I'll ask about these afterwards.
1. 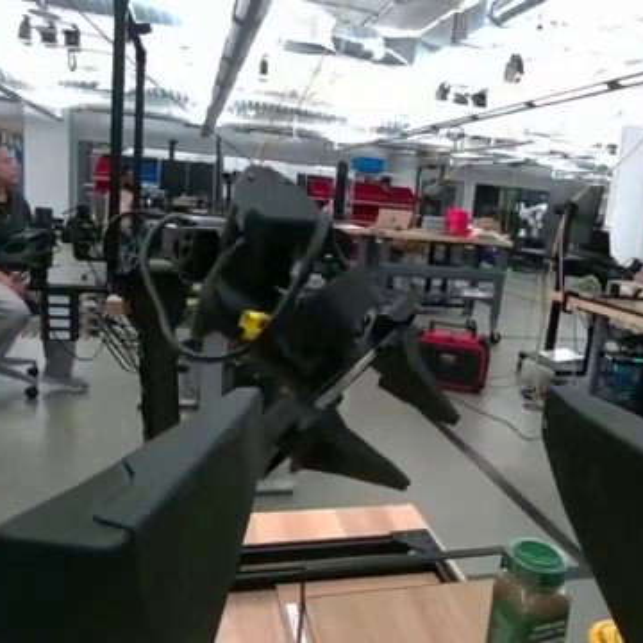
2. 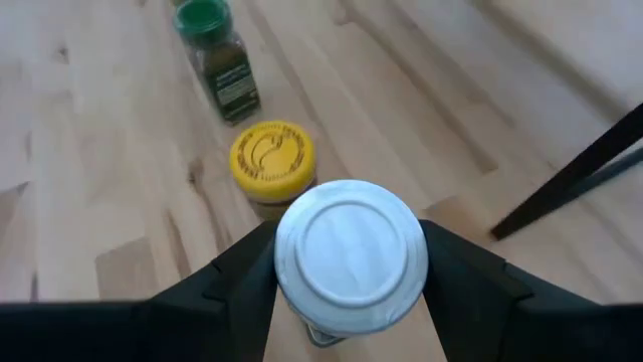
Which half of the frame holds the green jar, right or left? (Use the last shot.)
left
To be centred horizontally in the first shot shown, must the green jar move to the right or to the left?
left
